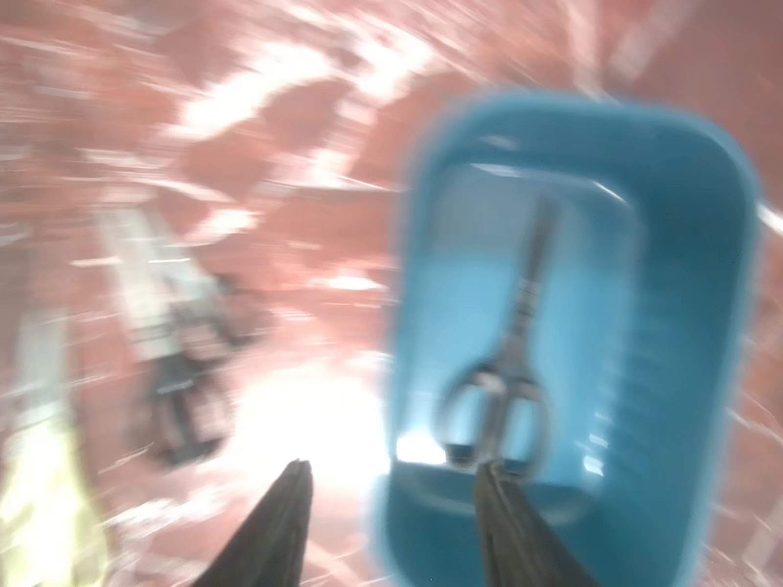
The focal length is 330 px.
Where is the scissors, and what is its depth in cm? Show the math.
Location: (166, 294)
Edges: (160, 233), (199, 458)
Size in pixels = sqrt((199 - 160)^2 + (458 - 233)^2) = 228 px
Physical size: about 15.2 cm
Depth = focal length * physical size / size in pixels = 330 * 15.2 / 228 = 22.0 cm
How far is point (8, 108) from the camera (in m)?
0.23
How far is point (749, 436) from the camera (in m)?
0.22
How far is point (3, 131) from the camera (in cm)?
22.9
